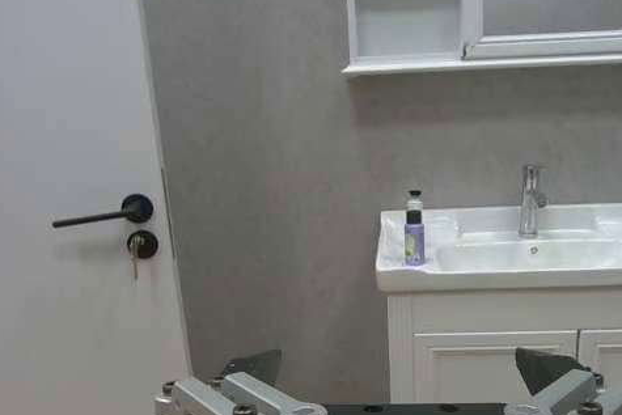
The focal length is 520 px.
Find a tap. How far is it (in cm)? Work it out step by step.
Position in the image: (534, 200)
Edges: (532, 236), (536, 165)
Span in the image = √((536 - 532)² + (236 - 165)²) = 71 px
Actual span ≈ 19.1 cm
Distance from the camera = focal length × actual span / span in the image = 520 × 19.1 / 71 = 139.9 cm
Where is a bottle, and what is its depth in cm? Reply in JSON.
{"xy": [415, 231], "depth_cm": 113.2}
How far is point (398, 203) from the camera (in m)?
1.431
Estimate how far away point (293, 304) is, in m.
1.529
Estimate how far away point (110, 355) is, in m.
0.947
